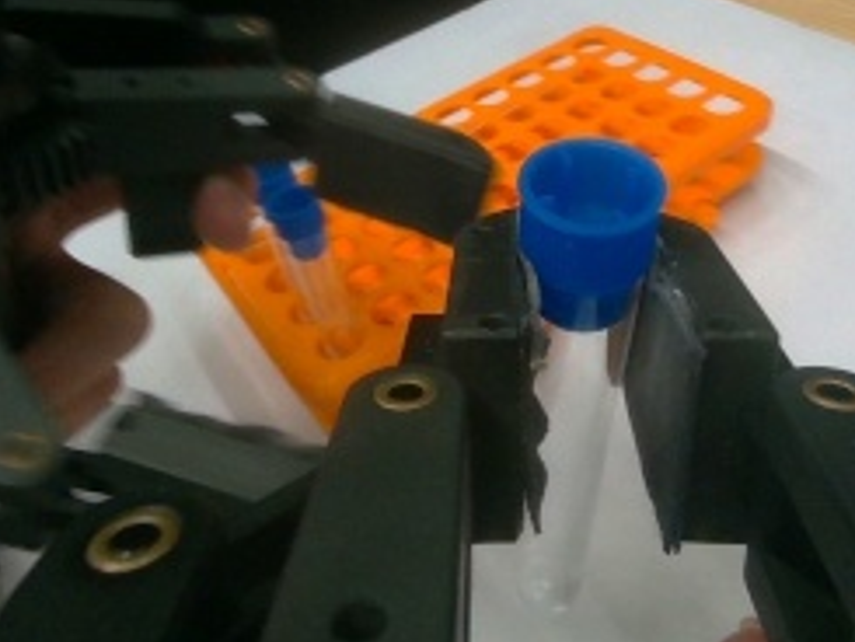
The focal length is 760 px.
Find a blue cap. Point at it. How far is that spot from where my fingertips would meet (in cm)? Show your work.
Where the fingertips would meet: pixel (561, 280), depth ≈ 11.2 cm
Blue cap: pixel (591, 186), depth ≈ 7.6 cm
Ahead = object depth − fingertip depth = 7.6 − 11.2 = -3.6 cm
Right of the fingertips ≈ 0.0 cm
Down from the fingertips ≈ -1.2 cm
Distance = √(ahead² + right² + down²) = √((-3.6)² + 0.0² + (-1.2)²) = 3.8 cm
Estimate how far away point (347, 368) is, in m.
0.258
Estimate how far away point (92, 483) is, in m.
0.100
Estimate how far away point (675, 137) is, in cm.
33.2
